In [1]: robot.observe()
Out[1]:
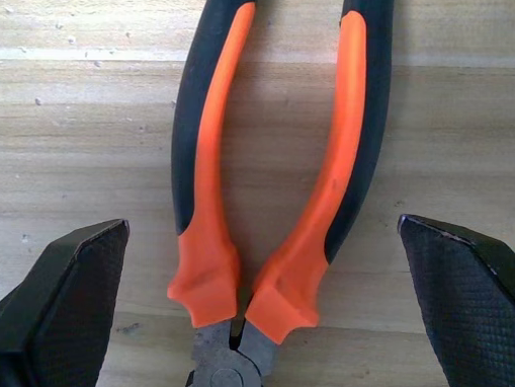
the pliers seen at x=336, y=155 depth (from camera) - 0.103 meters
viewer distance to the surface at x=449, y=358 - 0.082 meters
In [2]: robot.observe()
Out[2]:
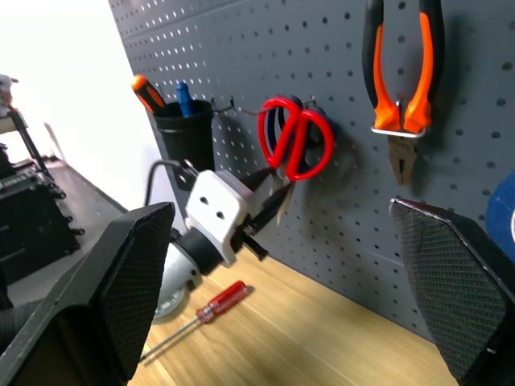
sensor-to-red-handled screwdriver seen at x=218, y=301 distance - 0.482 meters
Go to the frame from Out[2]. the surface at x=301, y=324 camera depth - 0.430 meters
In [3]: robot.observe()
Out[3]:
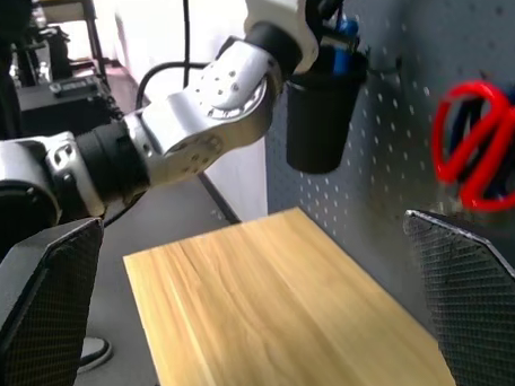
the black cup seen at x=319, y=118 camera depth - 0.445 meters
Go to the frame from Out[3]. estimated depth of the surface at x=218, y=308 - 0.558 meters
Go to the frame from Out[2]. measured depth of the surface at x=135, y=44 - 0.581 meters
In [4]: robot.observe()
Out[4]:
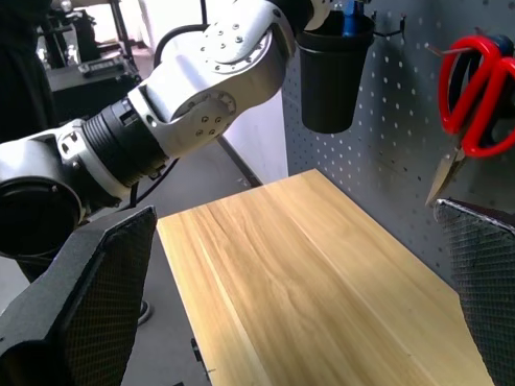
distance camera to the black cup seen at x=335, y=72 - 0.422 meters
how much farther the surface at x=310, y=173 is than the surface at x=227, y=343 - 0.268 meters
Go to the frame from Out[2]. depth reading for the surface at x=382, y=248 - 0.384 meters
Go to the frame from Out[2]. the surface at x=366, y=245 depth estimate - 0.401 meters
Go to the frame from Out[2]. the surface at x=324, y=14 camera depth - 0.297 meters
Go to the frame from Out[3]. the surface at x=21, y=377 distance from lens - 0.060 meters
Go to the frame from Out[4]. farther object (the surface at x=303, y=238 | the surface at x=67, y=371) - the surface at x=303, y=238
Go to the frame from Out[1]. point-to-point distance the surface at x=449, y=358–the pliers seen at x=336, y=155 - 0.051 meters
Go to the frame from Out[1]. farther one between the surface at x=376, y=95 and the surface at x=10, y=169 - the surface at x=10, y=169
